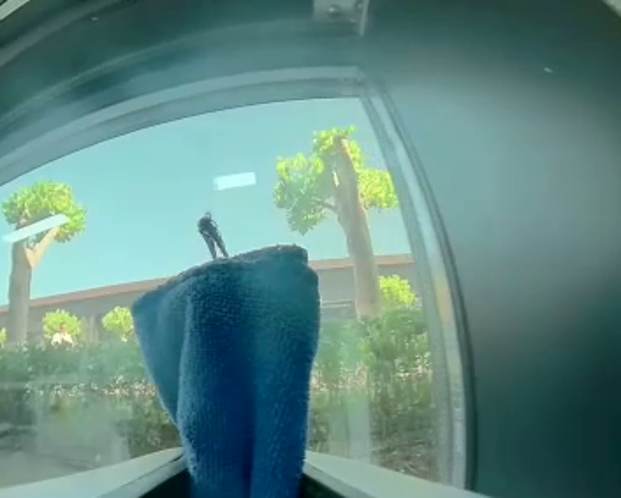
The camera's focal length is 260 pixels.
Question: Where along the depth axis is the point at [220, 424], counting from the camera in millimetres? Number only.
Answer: 61

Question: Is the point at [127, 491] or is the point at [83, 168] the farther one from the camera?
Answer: point at [83, 168]

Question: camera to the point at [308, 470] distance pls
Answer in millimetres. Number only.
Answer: 63

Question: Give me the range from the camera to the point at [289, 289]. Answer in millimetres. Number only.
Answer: 81

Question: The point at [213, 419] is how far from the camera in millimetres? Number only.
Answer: 61

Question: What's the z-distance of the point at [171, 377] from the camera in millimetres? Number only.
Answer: 72

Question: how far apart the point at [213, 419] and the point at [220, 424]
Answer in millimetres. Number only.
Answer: 3

